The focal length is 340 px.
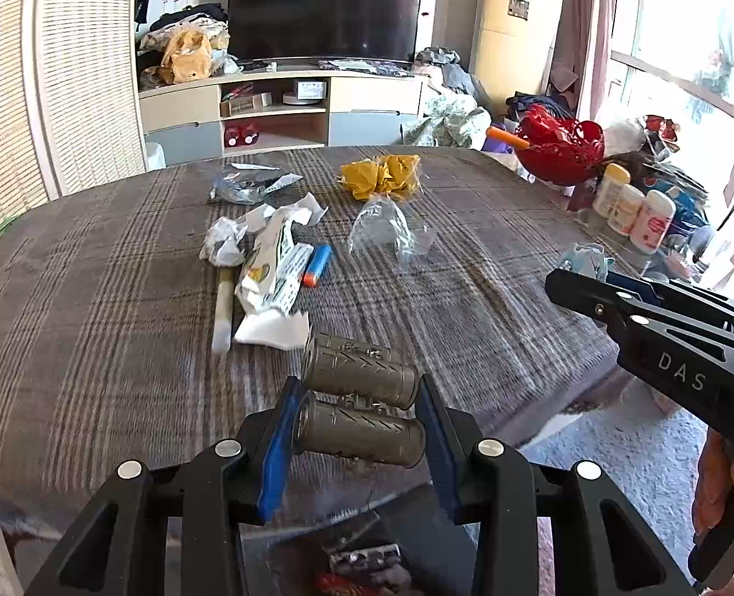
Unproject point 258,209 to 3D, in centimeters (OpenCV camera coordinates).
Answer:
(-10.8, -8.9, 31.7)

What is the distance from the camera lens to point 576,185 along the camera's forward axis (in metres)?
0.577

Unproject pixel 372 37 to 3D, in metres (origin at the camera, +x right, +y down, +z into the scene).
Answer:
(0.037, -1.468, 1.490)

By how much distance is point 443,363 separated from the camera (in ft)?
0.782

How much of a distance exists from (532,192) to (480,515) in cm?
57.6

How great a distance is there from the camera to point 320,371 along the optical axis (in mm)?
109

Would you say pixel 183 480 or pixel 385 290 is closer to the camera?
pixel 183 480

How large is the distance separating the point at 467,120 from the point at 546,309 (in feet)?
4.898

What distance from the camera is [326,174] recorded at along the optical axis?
1.564 feet

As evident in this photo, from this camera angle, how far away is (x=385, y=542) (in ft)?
1.374

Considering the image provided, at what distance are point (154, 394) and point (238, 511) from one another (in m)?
0.177

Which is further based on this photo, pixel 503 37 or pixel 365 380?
pixel 503 37

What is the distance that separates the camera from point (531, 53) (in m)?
1.375

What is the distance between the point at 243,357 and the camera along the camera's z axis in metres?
0.225

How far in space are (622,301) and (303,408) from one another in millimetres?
127

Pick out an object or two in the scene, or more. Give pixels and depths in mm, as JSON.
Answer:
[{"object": "yellow wrapper", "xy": [382, 174], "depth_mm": 384}, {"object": "plaid-covered table", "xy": [85, 330], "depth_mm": 220}, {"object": "blue tube", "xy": [317, 266], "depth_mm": 292}, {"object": "red basket", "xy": [561, 146], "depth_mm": 513}, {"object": "silvery bag", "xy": [245, 185], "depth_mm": 378}]

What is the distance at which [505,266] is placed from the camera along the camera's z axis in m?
0.340

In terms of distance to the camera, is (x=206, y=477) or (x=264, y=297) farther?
(x=264, y=297)
